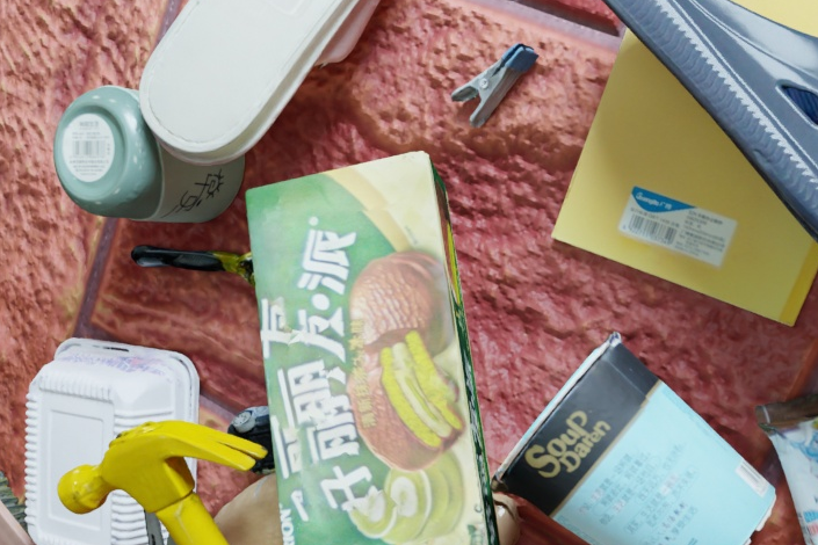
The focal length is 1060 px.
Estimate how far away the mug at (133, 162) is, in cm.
69.5
